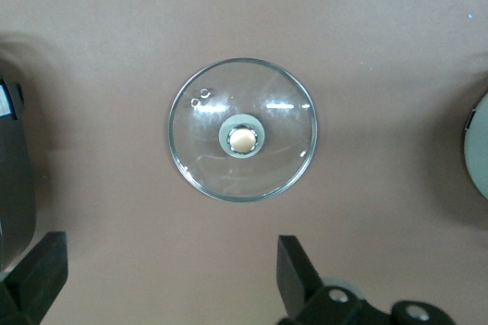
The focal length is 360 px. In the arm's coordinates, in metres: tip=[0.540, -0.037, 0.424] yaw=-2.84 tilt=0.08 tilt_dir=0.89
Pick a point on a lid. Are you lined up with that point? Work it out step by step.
Lid: pixel (242, 129)
Spot straight below the gripper: (206, 122)
Error right in the picture ≈ 0.054 m
Error up in the picture ≈ -0.003 m
Picture right, in the arm's axes = (cos(yaw), sin(yaw)) = (cos(-2.84), sin(-2.84)) = (-0.955, -0.297)
Picture up, in the arm's axes = (-sin(yaw), cos(yaw)) = (0.297, -0.955)
Move = error right · picture right + error up · picture up = 0.054 · (-0.955, -0.297) + (-0.003) · (0.297, -0.955) = (-0.052, -0.013) m
New position = tip + move = (0.540, -0.037) + (-0.052, -0.013) = (0.488, -0.050) m
Distance to move = √((-0.052)² + (-0.013)²) = 0.054 m
Lined up (within 0.02 m)? 0.054 ≥ 0.02, so no
